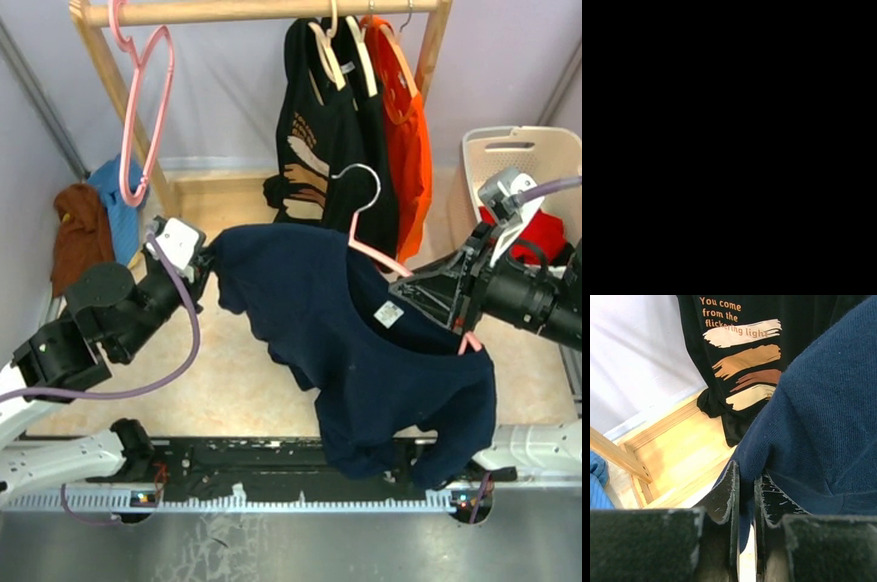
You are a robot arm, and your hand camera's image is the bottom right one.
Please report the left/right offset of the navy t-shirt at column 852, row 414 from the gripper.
right by 4.9 cm

